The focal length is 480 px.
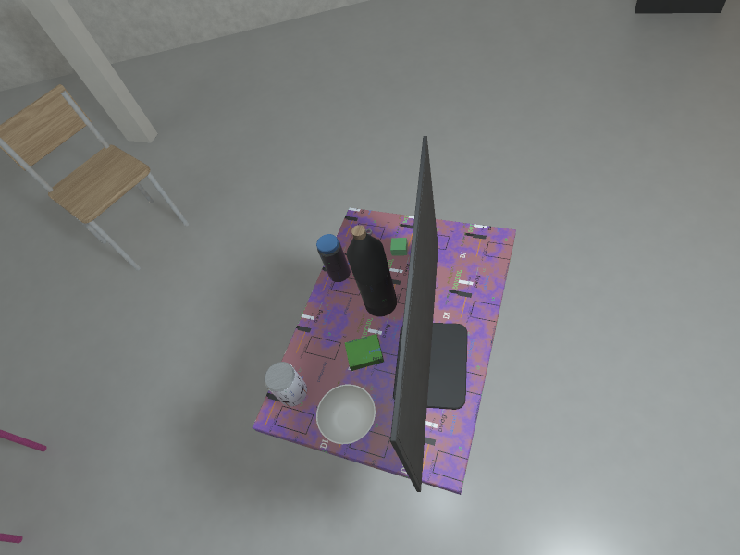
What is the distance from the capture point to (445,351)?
117.8 centimetres

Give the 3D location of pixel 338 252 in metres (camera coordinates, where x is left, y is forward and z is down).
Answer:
(0.084, 1.260, -0.064)

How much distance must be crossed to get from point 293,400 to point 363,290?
310 mm

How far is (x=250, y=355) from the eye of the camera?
233.7 centimetres

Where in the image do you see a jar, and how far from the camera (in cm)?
(333, 257), 126.1 cm

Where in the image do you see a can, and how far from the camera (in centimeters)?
(286, 384), 109.6 centimeters

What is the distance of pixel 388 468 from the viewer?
106.1 centimetres

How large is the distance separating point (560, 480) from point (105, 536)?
1.839 m

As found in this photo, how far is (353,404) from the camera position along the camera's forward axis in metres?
1.151

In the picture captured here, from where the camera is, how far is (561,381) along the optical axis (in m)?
2.003

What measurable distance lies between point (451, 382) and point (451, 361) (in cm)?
5.4

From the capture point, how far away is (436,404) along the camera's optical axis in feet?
3.643

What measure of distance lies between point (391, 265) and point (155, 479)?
152.3cm

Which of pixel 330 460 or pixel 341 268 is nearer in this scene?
pixel 341 268

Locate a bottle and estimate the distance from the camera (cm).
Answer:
(371,273), 110.8 cm

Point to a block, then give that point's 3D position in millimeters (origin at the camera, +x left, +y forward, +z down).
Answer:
(399,246), at (-82, 1356, -87)

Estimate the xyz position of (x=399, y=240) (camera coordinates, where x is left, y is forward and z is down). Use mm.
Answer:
(-83, 1369, -107)

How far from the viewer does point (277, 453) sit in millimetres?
2048

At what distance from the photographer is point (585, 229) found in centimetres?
239.2

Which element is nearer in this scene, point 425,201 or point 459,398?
point 425,201

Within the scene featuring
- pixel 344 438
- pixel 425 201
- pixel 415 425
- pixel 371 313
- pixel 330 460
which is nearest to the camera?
pixel 415 425
